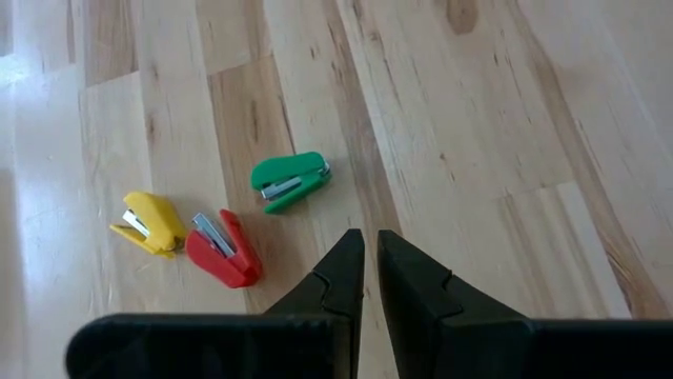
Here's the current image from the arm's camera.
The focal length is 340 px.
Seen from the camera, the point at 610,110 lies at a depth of 17 centimetres.
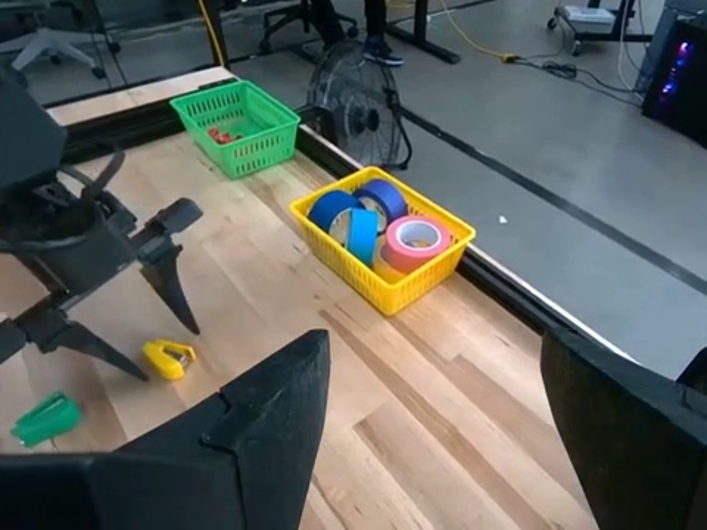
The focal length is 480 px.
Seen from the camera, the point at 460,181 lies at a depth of 211 centimetres.
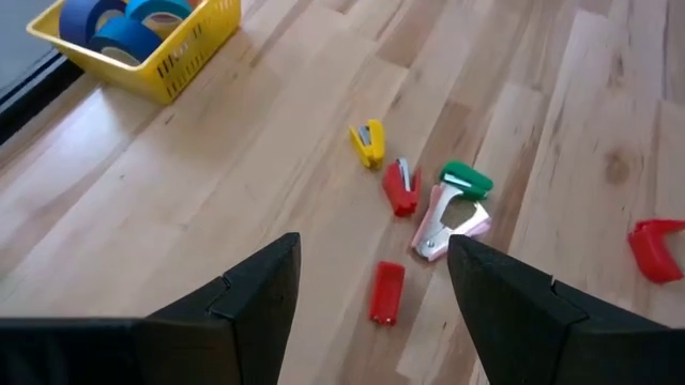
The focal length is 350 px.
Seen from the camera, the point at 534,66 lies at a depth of 34 centimetres.
